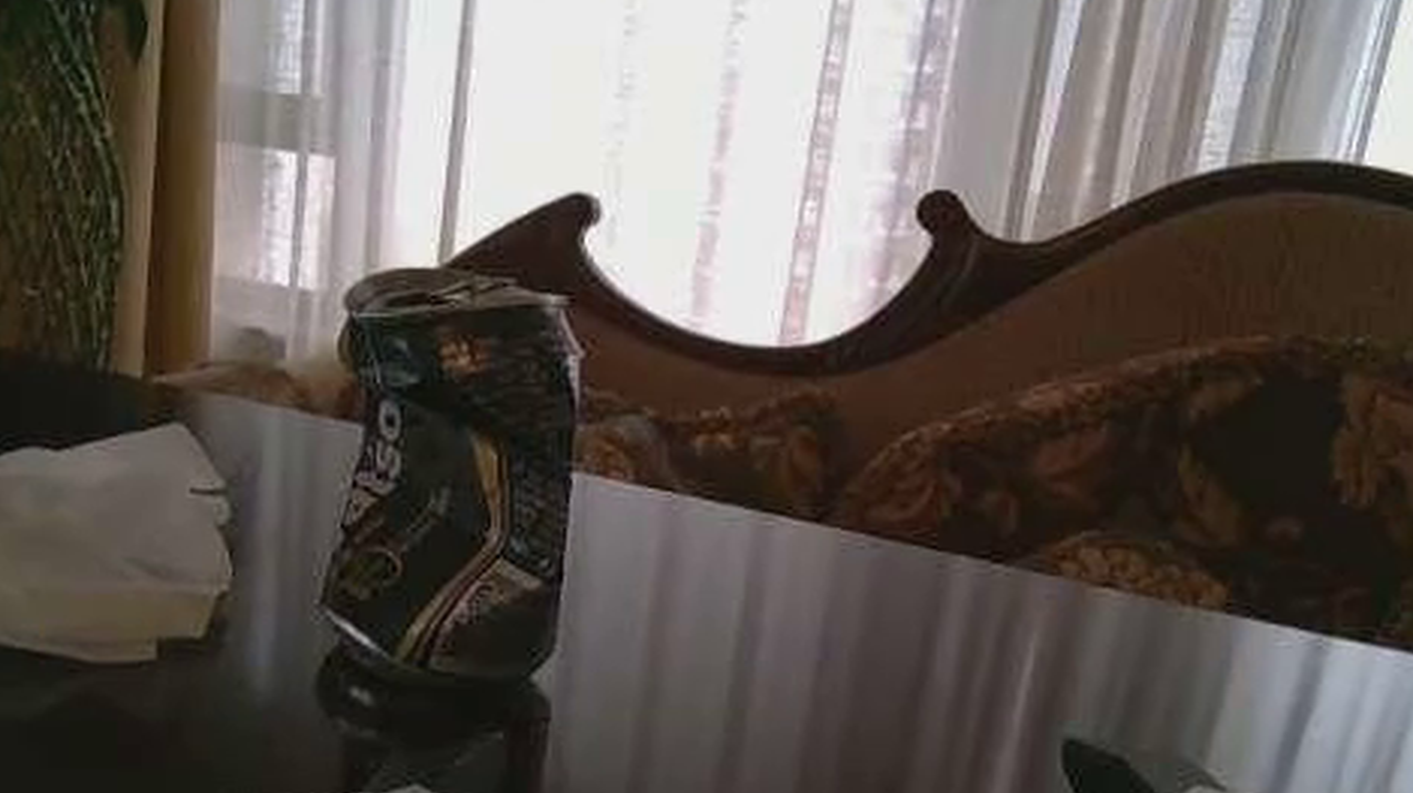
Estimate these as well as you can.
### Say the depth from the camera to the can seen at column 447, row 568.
28.6 centimetres or so.

